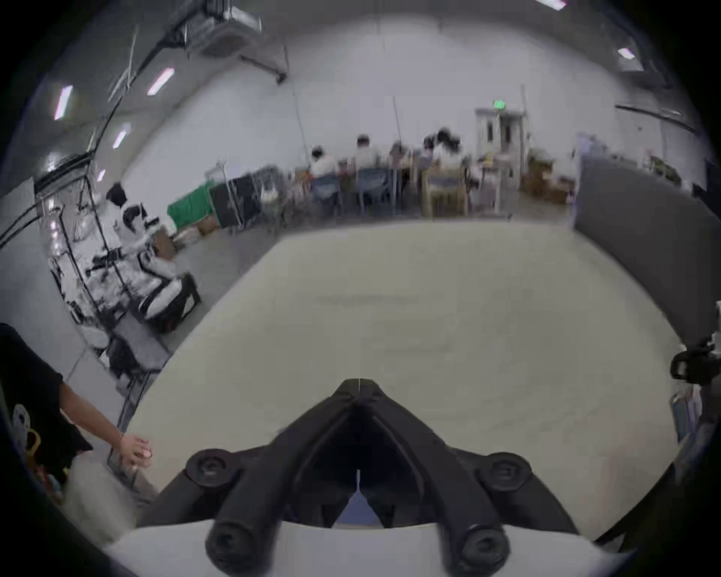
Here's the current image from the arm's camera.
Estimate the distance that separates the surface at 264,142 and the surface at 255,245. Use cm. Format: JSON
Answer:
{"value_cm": 411.6}
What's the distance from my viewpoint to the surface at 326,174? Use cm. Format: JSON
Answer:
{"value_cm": 287.6}
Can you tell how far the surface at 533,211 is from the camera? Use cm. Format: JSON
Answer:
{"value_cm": 294.6}
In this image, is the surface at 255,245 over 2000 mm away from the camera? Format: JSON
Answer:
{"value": true}
